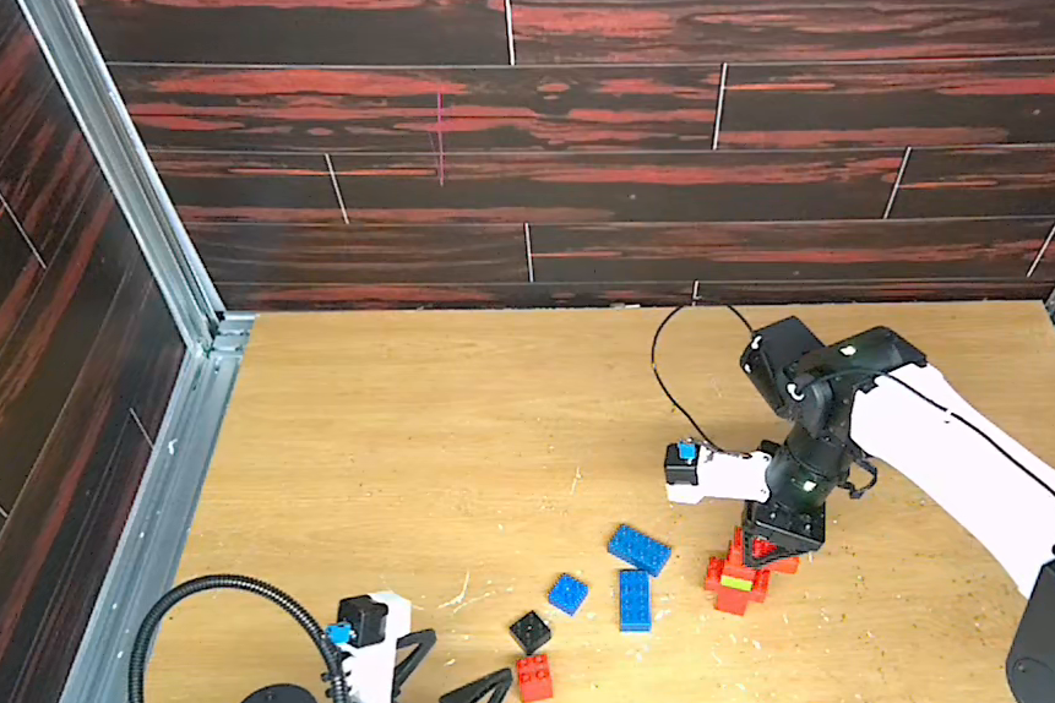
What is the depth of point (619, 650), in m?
0.937
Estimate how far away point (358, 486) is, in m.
1.060
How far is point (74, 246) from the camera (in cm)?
97.1
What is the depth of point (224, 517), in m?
1.039
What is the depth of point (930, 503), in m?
0.607
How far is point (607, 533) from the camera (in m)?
1.015
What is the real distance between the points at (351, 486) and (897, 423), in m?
0.674
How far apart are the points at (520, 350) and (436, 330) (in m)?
0.124
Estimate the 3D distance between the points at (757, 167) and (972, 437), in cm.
56.5
